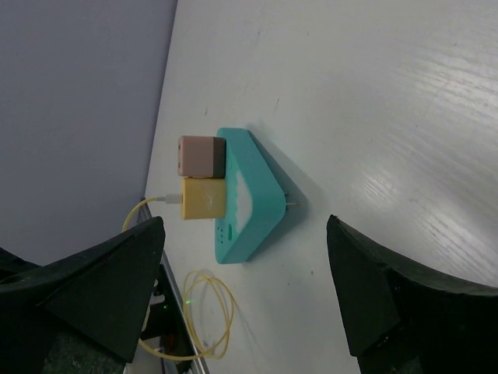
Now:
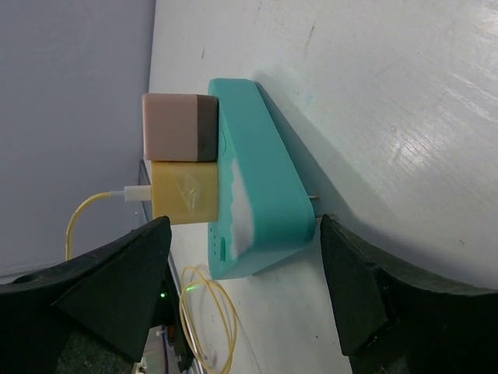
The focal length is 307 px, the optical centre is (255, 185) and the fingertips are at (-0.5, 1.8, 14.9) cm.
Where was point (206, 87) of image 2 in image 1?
[215, 133]
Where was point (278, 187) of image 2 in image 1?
[264, 184]
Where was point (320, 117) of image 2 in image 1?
[287, 148]
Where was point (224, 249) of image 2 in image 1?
[231, 231]
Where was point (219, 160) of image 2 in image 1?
[227, 176]
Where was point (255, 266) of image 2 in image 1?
[251, 242]
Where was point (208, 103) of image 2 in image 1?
[219, 141]
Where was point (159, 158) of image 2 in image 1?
[190, 175]
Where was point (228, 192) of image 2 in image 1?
[234, 192]
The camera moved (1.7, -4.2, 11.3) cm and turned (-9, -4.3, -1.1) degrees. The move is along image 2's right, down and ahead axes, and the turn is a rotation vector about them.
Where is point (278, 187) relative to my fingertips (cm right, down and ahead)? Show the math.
Same point in image 1: (264, 184)
Lens distortion: small
Corrected for the turn = (264, 184) rotated by (9, 4.3, 1.1) degrees = (288, 136)
Shift in y = 136 - 187 = -51 px
Pixels from centre = 136 - 185 = -49 px
Depth = (focal length * move down - pixels from centre * move ahead) / shift = (307 * (-4.2) - (-49) * 11.3) / (-51) = (-1289.4 - (-553.7)) / (-51) = -735.7 / (-51) = 14.4 cm
Right of the camera = (x - centre x) * depth / focal length = (278 - 255) * 14.4 / 307 = 1.1 cm
Down from the camera = (y - centre y) * depth / focal length = (187 - 185) * 14.4 / 307 = 0.1 cm
Offset = (right, down, depth) - fingertips = (1.1, 0.1, 14.4) - (-0.5, 1.8, 14.9) = (1.6, -1.7, -0.5) cm
Between the fingers? maybe
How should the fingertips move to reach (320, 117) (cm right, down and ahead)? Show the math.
Same point in image 1: (287, 148)
Lens distortion: small
Corrected for the turn = (287, 148) rotated by (9, 4.3, 1.1) degrees = (313, 98)
Shift in y = 98 - 117 = -19 px
Pixels from centre = 98 - 185 = -87 px
Depth = (focal length * move down - pixels from centre * move ahead) / shift = (307 * (-4.2) - (-87) * 11.3) / (-19) = (-1289.4 - (-983.1)) / (-19) = -306.3 / (-19) = 16.1 cm
Right of the camera = (x - centre x) * depth / focal length = (320 - 255) * 16.1 / 307 = 3.4 cm
Down from the camera = (y - centre y) * depth / focal length = (117 - 185) * 16.1 / 307 = -3.6 cm
Offset = (right, down, depth) - fingertips = (3.4, -3.6, 16.1) - (-0.5, 1.8, 14.9) = (3.9, -5.4, 1.2) cm
Between the fingers? no
